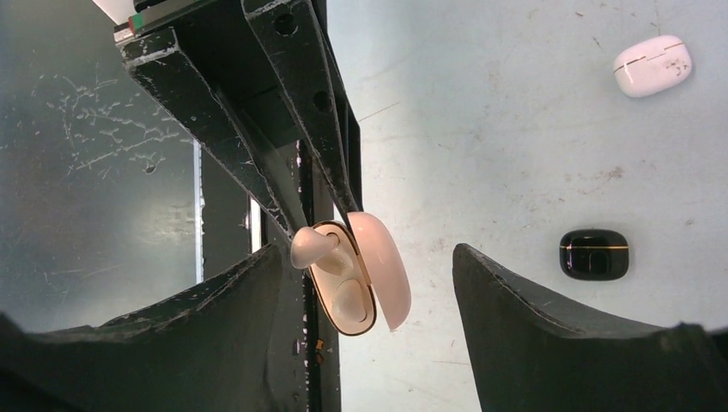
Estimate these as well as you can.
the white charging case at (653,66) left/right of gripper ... right
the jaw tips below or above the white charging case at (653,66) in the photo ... below
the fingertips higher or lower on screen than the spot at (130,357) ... higher
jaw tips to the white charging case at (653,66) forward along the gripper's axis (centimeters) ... 20.4
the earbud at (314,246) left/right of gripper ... left
